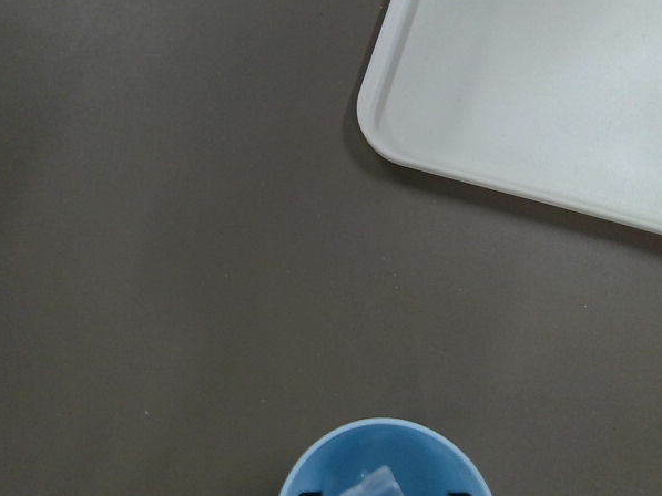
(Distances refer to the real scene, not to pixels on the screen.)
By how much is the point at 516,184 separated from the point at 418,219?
0.057 m

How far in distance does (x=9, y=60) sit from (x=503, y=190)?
12.27 inches

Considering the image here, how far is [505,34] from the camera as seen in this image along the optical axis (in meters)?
0.304

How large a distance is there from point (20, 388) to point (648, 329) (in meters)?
0.327

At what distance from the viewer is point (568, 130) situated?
28.6 cm

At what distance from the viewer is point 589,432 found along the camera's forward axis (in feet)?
0.818

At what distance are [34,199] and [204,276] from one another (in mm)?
112

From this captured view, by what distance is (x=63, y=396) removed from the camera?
0.270 m

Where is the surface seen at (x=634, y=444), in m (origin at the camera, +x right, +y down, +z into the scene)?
(0.147, 0.096, 0.247)

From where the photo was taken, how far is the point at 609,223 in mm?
273

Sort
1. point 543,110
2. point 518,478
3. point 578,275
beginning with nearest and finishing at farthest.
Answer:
point 518,478 → point 578,275 → point 543,110

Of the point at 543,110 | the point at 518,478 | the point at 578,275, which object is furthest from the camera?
the point at 543,110

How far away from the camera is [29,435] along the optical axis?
267 mm

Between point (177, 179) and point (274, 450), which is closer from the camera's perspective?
point (274, 450)

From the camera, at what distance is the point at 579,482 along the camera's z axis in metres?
0.244

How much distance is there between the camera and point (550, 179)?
0.918ft

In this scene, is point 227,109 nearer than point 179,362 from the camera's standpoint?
No

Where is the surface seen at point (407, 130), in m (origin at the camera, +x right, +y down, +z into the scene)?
(0.044, -0.068, 0.293)

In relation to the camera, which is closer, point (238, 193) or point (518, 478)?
point (518, 478)

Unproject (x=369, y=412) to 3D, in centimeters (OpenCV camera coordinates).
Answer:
(2.0, 8.3, 25.9)

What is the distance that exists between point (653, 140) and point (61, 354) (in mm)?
344

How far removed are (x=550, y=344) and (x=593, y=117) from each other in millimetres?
132

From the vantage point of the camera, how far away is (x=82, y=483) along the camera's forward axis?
25.9 cm
